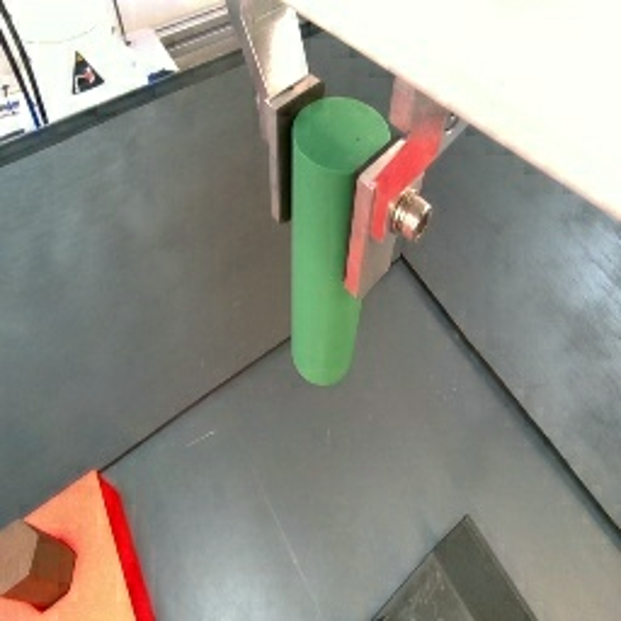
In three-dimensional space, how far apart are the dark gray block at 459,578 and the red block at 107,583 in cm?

They're about 27.4 cm apart.

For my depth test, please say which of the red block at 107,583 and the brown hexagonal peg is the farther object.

The farther one is the red block.

